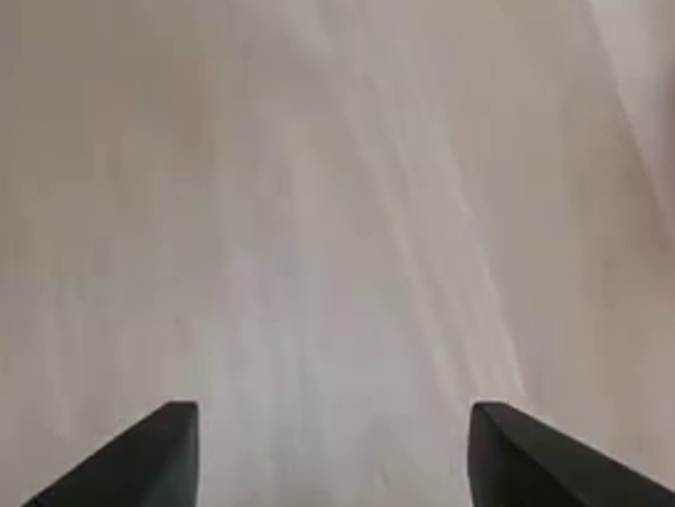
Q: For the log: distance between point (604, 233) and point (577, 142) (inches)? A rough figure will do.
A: 1
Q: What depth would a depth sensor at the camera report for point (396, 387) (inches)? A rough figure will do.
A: 7
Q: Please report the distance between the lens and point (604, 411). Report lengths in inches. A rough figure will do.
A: 7
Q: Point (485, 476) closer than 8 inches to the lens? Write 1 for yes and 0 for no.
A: 1
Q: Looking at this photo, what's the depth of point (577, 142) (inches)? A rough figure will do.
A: 8
